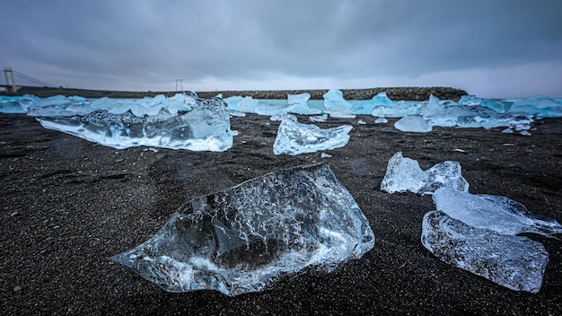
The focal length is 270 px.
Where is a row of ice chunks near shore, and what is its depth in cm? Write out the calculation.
Location: (153, 127)
Opposite edges: (37, 118), (232, 131)
Size in the image = √((232 - 37)² + (131 - 118)²) = 195 px
Actual size ≈ 125.0 cm
Distance = focal length × actual size / size in the image = 270 × 125.0 / 195 = 173.1 cm
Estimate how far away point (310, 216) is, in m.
0.752
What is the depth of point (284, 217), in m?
0.740
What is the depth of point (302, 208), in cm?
75.6
